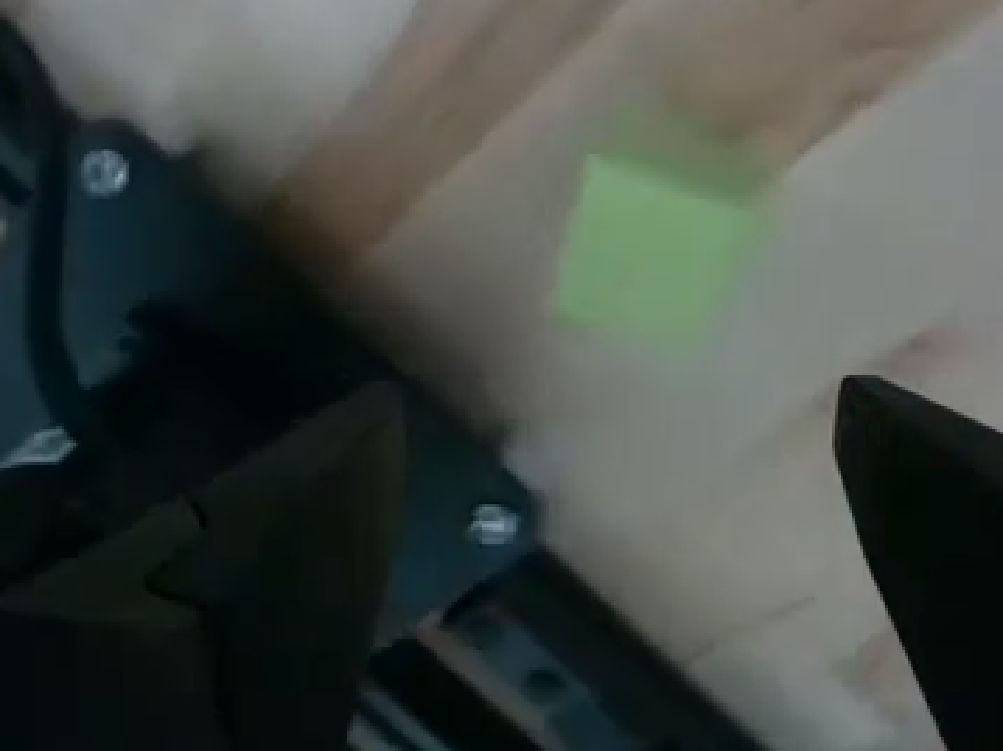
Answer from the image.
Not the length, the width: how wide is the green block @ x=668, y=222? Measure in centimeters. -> It measures about 3.0 cm.
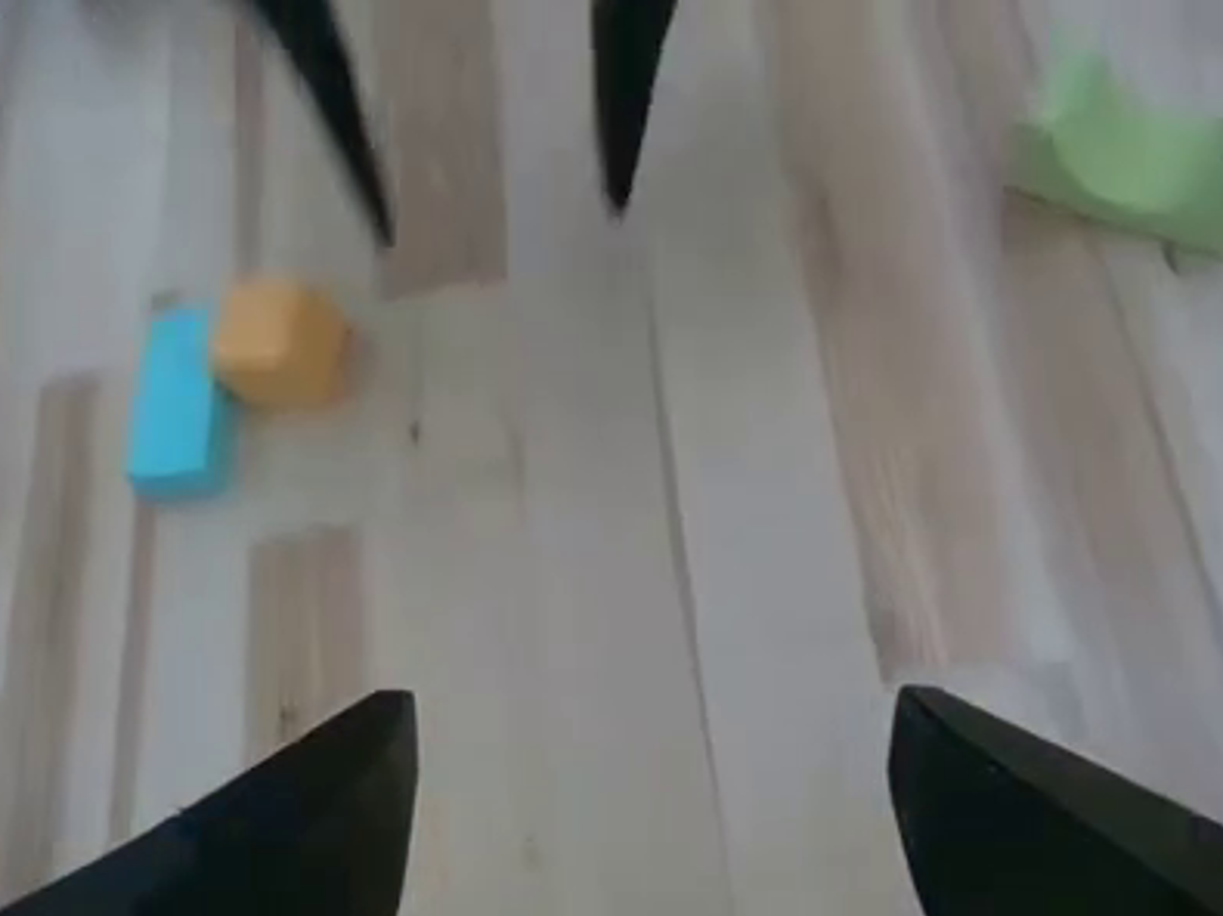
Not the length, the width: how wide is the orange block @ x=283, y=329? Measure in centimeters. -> It measures about 4.1 cm.
